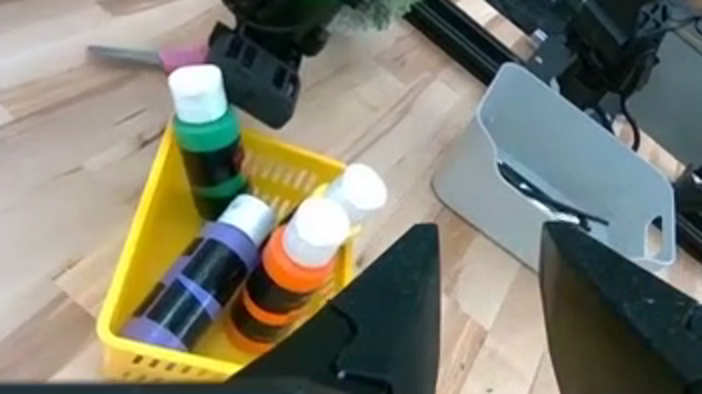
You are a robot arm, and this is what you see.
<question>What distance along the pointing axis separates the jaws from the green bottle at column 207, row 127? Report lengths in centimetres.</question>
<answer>about 22.7 cm</answer>
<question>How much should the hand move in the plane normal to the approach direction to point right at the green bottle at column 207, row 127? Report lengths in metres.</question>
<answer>0.134 m left; 0.053 m down</answer>
